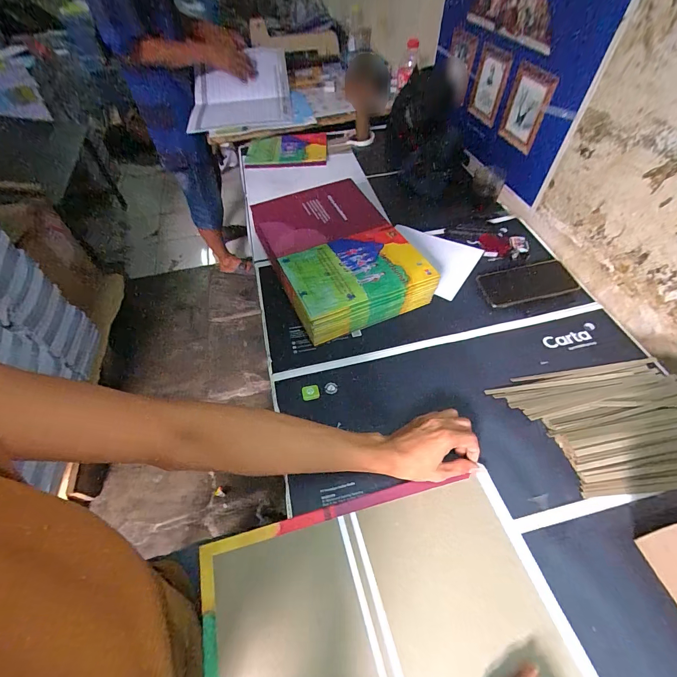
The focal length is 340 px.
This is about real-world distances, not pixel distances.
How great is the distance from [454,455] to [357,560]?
0.185 metres

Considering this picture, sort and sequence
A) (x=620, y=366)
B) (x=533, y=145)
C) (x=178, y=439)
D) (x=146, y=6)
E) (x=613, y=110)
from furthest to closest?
1. (x=146, y=6)
2. (x=533, y=145)
3. (x=613, y=110)
4. (x=620, y=366)
5. (x=178, y=439)

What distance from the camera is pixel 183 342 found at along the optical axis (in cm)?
166.6

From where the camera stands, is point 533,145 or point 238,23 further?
point 238,23

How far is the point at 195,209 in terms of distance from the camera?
1558 mm

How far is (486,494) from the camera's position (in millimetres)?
440

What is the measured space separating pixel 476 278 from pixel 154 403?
607 millimetres

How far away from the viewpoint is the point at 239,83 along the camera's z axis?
50.12 inches

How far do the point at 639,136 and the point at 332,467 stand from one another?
2.582ft

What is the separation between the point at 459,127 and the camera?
111.9cm

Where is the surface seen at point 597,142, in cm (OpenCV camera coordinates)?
(52.7, -39.8, 68.3)

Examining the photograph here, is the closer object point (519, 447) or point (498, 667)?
point (498, 667)

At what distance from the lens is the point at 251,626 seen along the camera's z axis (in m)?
0.366

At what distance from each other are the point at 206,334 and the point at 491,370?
146.5 cm

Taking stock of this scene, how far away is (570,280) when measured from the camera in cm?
64.8

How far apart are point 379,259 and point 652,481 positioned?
0.503 m

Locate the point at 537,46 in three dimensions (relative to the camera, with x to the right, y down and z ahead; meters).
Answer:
(0.488, -0.714, 0.822)

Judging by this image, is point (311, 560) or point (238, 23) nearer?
point (311, 560)

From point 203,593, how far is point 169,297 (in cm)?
174.8

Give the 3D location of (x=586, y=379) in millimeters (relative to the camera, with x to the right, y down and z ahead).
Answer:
(400, 66, 541)

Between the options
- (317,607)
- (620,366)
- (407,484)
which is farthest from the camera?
(620,366)

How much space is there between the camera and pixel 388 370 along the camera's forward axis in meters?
0.562

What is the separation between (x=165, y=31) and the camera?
1125mm
